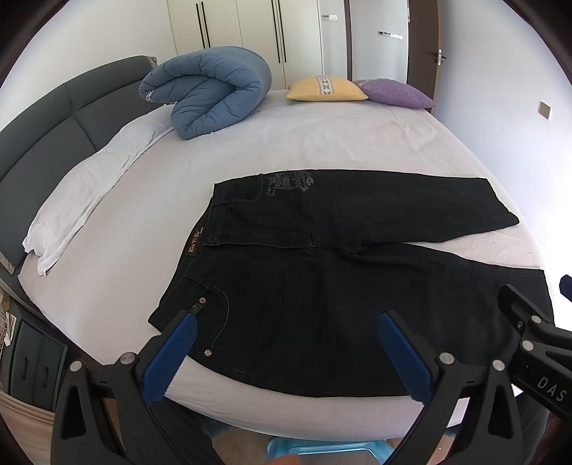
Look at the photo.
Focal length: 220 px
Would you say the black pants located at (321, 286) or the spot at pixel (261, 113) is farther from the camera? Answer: spot at pixel (261, 113)
